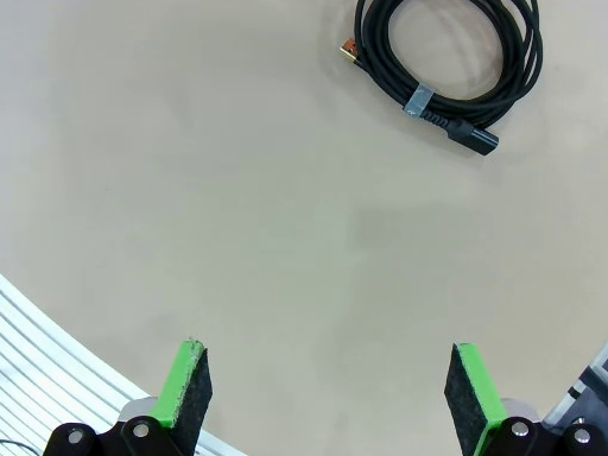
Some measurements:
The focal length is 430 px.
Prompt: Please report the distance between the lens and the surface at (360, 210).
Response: Roughly 0.287 metres from the viewpoint.

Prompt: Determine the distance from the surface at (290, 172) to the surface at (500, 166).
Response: The distance is about 0.147 metres.

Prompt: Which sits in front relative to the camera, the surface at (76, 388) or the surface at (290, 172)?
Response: The surface at (290, 172) is closer.

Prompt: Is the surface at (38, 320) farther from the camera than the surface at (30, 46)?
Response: yep

